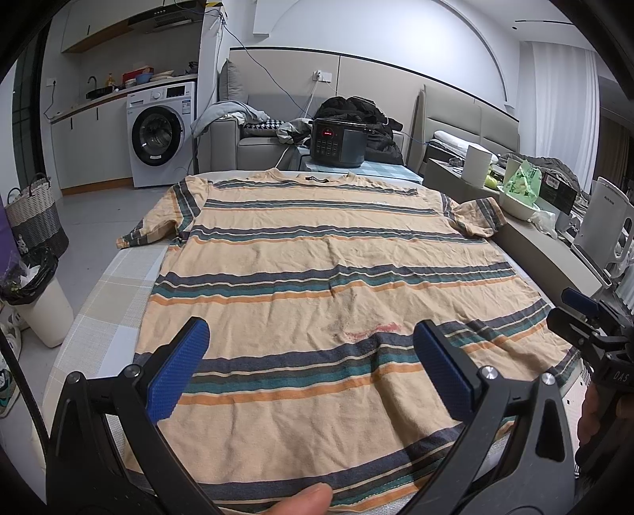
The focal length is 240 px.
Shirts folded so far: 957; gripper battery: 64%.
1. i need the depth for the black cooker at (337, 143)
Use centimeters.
Roughly 109.7 centimeters.
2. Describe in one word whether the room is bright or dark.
Bright
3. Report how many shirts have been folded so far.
957 shirts
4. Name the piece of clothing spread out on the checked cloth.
A striped T-shirt.
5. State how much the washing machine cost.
Can't tell from the photo.
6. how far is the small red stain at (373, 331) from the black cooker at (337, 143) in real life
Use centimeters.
Roughly 105.6 centimeters.
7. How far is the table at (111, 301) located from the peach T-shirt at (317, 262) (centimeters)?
Roughly 28.7 centimeters.
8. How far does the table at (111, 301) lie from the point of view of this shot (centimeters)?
Roughly 22.9 centimeters.
